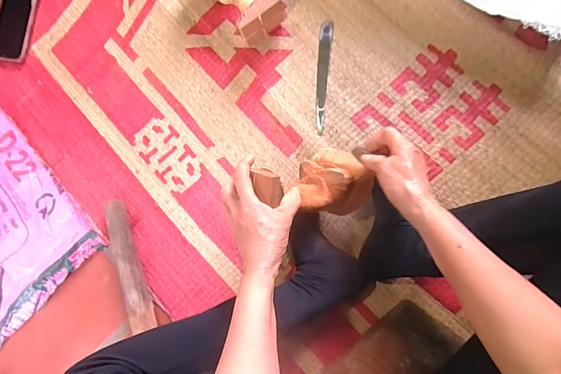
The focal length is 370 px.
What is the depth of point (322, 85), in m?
0.630
